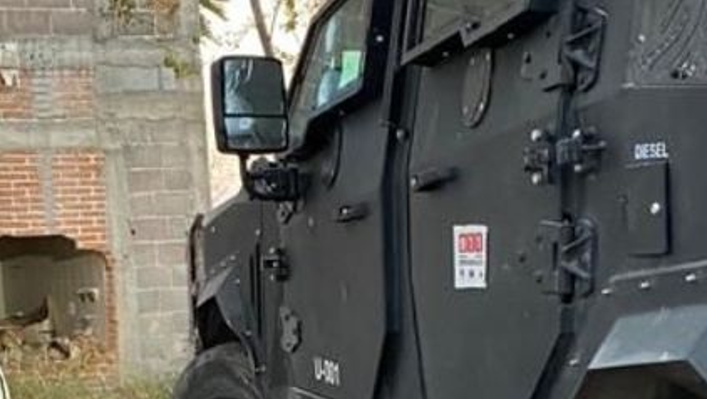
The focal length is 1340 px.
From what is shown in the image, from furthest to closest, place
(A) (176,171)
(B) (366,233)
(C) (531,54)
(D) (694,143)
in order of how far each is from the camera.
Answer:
(A) (176,171), (B) (366,233), (C) (531,54), (D) (694,143)

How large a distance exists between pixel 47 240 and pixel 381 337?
25.3ft

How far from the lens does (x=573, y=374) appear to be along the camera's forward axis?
3278mm

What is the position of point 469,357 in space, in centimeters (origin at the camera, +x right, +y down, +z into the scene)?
(33, 45, 378)

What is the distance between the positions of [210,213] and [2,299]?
20.7 feet

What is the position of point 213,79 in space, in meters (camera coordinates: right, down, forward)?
(-0.52, -0.44, 4.95)

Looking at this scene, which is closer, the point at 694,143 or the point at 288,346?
the point at 694,143

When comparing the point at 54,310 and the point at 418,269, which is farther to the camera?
the point at 54,310

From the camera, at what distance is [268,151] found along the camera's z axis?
16.4 ft

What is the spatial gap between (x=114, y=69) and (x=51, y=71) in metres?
0.54

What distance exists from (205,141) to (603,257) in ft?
28.4

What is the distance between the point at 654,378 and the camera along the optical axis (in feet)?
10.1

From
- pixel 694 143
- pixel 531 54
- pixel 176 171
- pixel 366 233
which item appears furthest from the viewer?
pixel 176 171

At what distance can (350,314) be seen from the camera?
4480mm

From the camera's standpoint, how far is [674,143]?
2.98m

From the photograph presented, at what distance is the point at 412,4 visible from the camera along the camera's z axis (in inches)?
167

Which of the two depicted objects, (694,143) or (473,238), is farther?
(473,238)

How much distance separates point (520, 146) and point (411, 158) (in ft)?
2.14

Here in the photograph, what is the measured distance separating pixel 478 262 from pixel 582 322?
0.51 metres

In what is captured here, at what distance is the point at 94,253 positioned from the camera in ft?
36.8

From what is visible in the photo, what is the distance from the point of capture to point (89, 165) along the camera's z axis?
36.1 feet

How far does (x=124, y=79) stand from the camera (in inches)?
438

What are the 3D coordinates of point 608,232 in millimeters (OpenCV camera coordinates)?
(593, 78, 3189)
